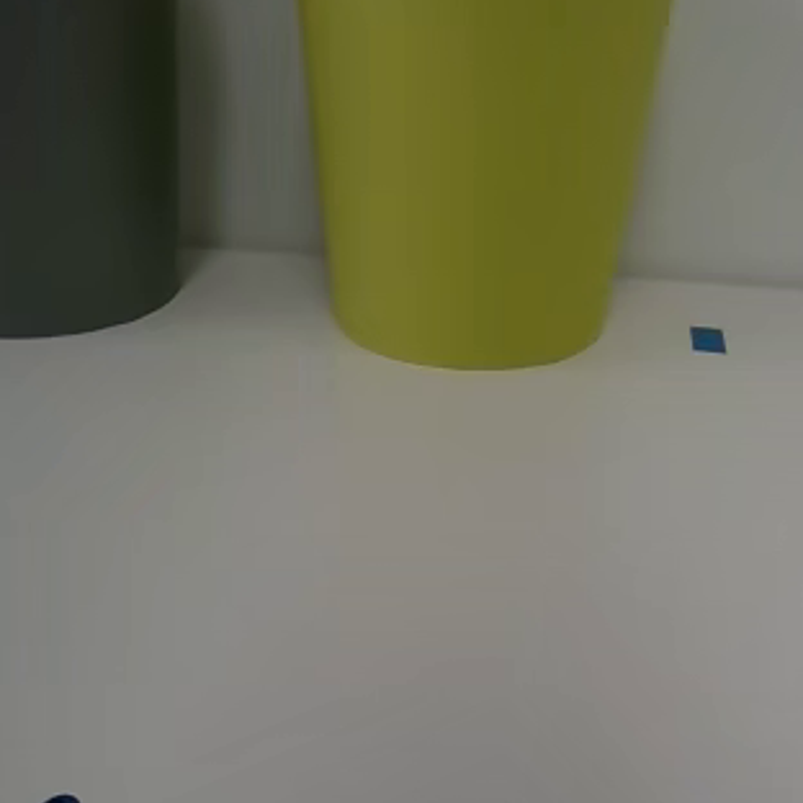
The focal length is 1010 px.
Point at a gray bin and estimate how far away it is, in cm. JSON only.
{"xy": [19, 81], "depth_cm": 48.1}
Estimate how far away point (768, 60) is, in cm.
61.3
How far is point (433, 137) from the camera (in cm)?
47.4
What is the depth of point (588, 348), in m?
0.576
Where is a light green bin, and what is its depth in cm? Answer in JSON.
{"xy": [482, 111], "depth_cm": 46.4}
